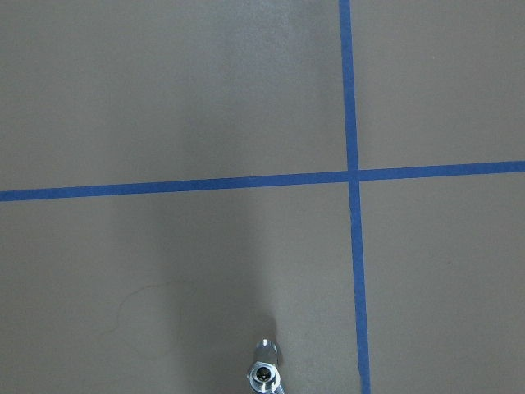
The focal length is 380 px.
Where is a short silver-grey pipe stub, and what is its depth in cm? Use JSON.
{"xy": [265, 381], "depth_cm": 30.1}
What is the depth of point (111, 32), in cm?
35.5
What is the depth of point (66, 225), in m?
0.359
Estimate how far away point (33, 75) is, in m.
0.359
